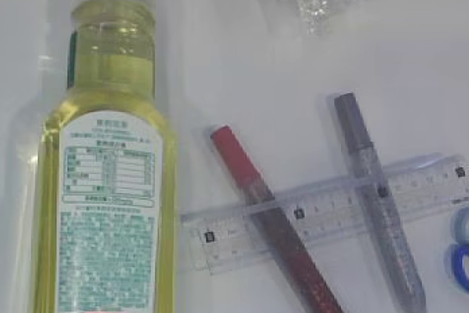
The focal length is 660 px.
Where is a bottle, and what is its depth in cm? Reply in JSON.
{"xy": [107, 215], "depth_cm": 27.3}
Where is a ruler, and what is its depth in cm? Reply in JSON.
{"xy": [220, 239], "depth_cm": 33.3}
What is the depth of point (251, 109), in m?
0.367
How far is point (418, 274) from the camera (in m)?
0.360
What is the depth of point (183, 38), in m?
0.367
